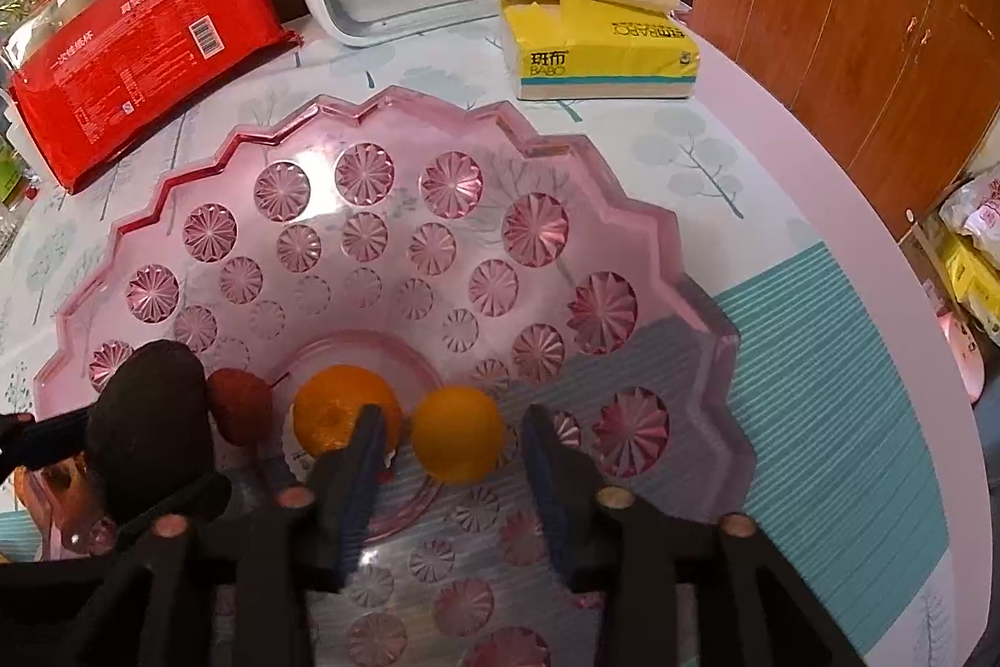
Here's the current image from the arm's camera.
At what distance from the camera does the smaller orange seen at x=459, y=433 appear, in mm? Estimated at 140 mm.
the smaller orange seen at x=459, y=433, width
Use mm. I'd say 34 mm.
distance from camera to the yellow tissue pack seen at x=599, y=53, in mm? That's 234 mm.
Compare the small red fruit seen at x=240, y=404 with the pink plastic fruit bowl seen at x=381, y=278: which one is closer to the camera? The small red fruit is closest.
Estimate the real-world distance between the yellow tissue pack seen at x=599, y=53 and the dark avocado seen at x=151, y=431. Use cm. The distance is about 31.1 cm.
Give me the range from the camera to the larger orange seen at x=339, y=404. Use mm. Close to 142 mm.
